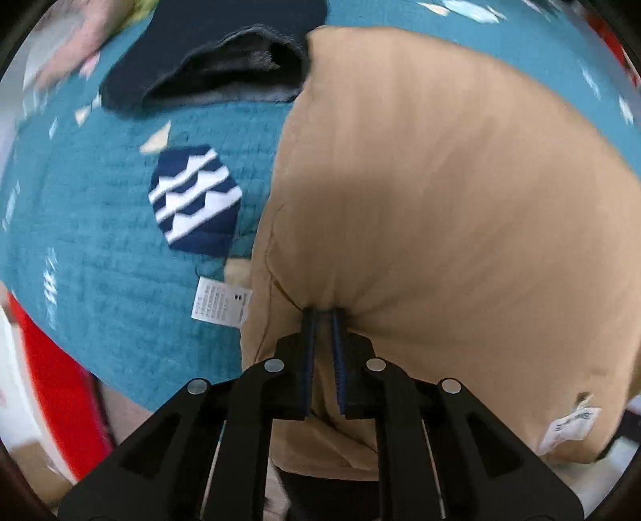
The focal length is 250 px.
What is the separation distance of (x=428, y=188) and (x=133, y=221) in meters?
0.218

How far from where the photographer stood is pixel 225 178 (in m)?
0.155

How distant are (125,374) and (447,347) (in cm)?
25.2

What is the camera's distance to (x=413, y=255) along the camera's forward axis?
118 mm

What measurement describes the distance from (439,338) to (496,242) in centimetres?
6.6

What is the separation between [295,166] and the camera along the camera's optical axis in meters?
0.124

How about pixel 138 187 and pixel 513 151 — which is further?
pixel 138 187

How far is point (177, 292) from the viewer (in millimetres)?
151

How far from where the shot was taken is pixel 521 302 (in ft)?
0.371

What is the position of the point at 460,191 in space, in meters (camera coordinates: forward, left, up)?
(0.121, -0.079, 0.038)

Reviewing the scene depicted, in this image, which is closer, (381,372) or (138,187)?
(381,372)

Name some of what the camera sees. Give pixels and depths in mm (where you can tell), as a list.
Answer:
- dark navy garment (208,60)
- large tan garment (440,224): 119 mm
- teal patterned cloth (100,280)

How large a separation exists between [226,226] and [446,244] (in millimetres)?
133

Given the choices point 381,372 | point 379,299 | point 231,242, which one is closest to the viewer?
point 381,372

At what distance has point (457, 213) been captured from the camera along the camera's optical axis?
12.0 cm

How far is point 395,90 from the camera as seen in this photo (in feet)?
0.394

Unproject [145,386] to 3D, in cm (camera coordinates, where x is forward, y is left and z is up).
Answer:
(14.7, 14.8, -10.7)

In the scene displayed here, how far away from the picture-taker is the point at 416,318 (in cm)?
11.4
